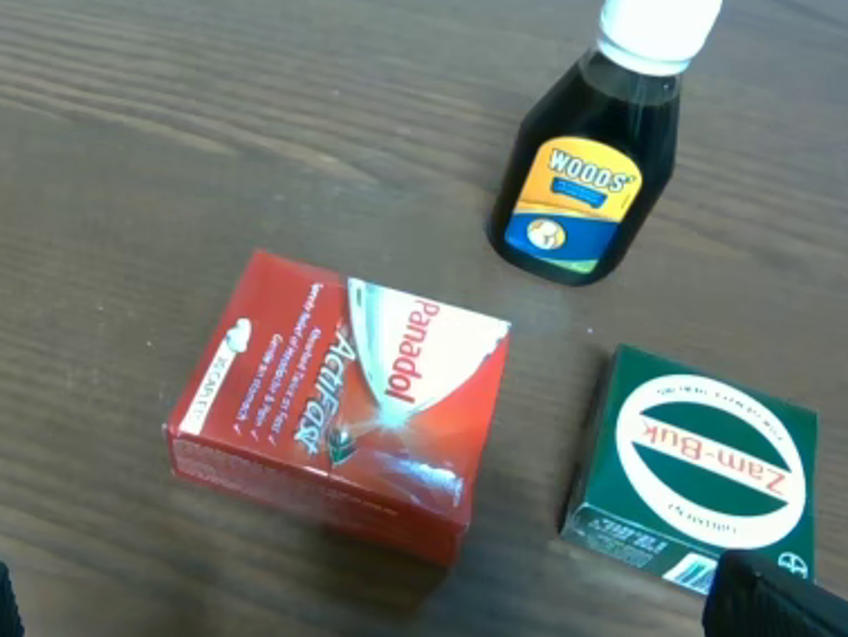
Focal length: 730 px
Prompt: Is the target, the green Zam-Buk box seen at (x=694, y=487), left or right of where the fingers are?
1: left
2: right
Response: 2

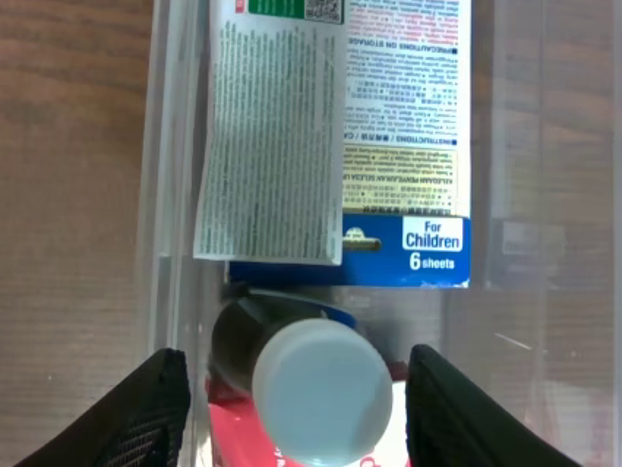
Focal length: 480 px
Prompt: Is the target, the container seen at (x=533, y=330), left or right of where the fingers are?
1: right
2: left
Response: 1

